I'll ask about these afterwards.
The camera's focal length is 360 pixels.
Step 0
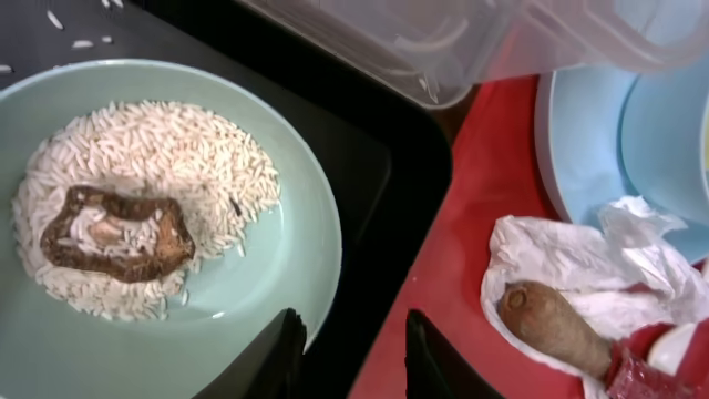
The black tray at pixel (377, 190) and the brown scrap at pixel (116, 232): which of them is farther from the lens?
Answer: the black tray
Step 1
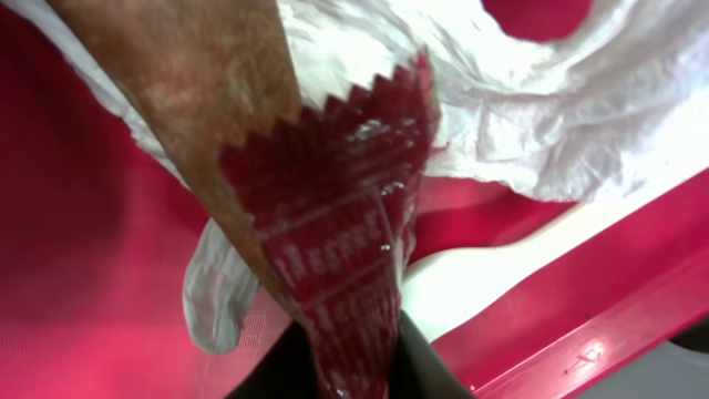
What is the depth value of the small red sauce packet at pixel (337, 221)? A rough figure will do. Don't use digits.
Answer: sixty-six millimetres
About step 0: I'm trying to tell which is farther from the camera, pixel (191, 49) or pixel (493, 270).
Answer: pixel (493, 270)
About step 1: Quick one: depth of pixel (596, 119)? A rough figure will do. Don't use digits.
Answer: seventy-six millimetres
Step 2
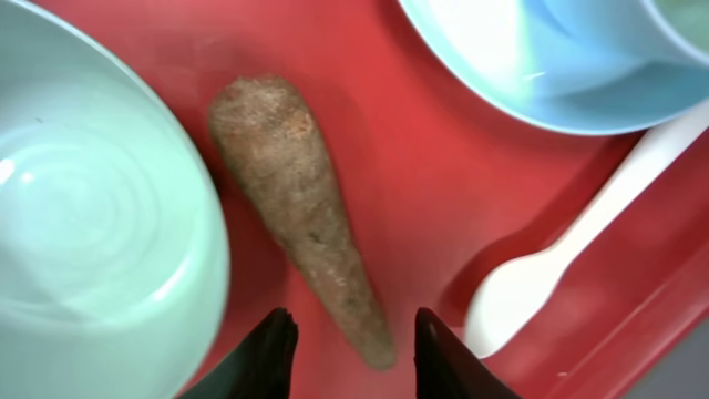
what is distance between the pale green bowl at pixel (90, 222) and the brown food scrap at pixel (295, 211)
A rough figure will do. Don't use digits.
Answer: seventy-eight millimetres
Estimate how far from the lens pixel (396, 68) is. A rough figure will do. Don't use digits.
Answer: one hundred thirty-seven millimetres
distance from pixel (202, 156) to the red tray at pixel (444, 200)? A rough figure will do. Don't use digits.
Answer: ninety-eight millimetres
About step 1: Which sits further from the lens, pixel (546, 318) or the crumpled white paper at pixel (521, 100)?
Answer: pixel (546, 318)
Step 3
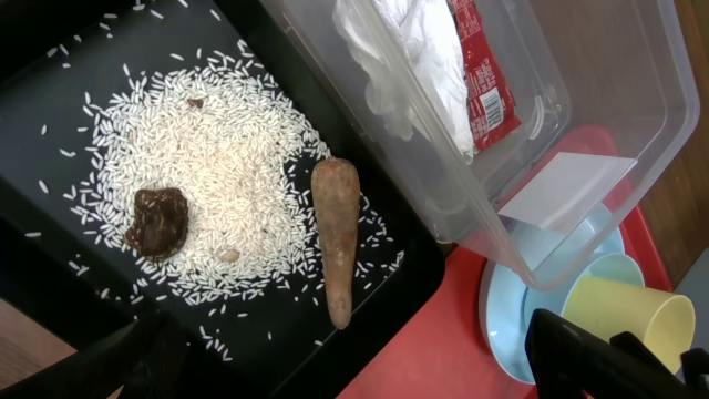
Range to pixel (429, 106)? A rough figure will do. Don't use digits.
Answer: one hundred sixty-eight millimetres
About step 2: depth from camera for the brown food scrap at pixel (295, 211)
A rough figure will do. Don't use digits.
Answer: one hundred fourteen millimetres
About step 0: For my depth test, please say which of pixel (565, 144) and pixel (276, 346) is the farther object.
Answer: pixel (565, 144)
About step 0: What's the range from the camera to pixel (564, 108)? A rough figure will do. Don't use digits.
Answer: one hundred eighty-three millimetres
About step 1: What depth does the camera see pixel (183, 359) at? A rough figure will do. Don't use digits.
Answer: ninety-two millimetres
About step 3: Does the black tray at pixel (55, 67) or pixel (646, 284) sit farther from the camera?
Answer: pixel (646, 284)
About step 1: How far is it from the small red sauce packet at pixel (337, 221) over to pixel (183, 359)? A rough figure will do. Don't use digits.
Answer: sixty-one millimetres
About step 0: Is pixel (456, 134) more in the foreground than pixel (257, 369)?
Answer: no
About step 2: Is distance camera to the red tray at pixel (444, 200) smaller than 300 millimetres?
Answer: yes
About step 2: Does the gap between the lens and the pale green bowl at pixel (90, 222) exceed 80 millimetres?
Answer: yes
